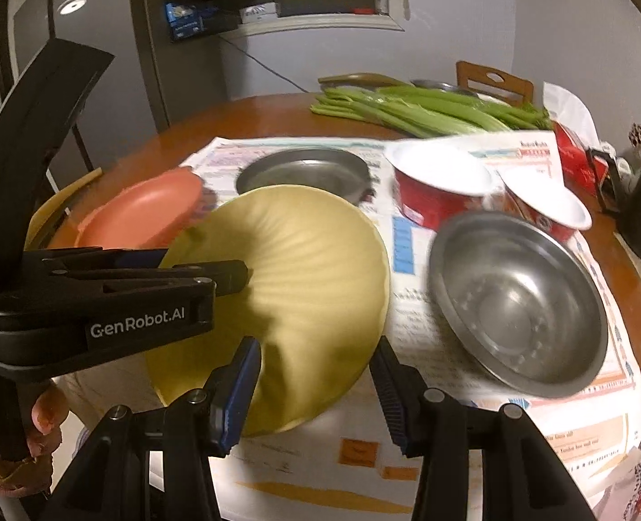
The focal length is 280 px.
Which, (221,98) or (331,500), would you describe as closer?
(331,500)

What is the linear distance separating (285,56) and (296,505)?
1.569 metres

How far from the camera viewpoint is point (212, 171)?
34.0cm

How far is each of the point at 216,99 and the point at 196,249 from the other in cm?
136.1

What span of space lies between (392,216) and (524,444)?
0.221 metres

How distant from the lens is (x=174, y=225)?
21.8 cm

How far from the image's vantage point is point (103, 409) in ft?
0.400

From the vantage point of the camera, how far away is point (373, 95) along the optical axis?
0.423 metres

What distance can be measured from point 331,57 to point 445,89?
86.5cm

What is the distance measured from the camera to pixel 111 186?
0.361m

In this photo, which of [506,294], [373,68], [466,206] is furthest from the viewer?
[373,68]

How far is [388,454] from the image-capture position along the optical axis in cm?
11.3

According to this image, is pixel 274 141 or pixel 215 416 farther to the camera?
pixel 274 141

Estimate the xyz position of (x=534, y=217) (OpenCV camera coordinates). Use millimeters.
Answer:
(183, -39, 183)

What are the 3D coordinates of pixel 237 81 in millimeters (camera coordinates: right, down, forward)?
(-440, -972, 1223)

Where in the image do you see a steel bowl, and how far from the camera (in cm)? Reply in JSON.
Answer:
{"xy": [518, 298], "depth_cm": 17.5}

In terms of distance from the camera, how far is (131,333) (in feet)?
0.214

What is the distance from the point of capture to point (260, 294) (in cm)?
16.1
